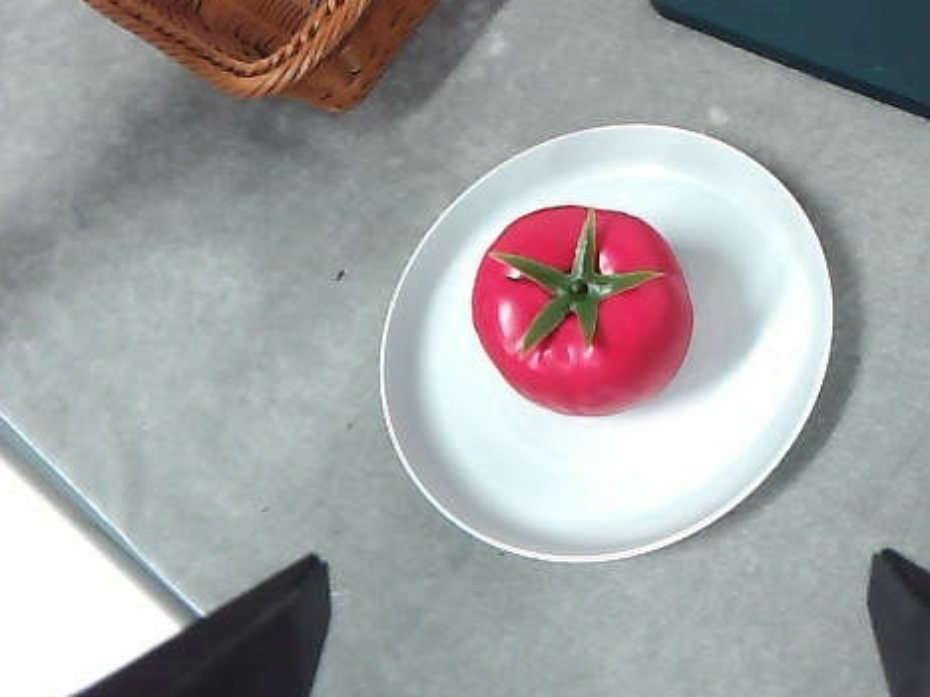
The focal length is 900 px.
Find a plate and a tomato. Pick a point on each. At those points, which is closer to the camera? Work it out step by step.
Plate: at (550, 486), depth ≈ 35.2 cm
Tomato: at (580, 297), depth ≈ 30.9 cm
Depths: 30.9 < 35.2
Answer: tomato
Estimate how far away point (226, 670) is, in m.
0.09
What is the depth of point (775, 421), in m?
0.33
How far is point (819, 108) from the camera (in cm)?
38.0
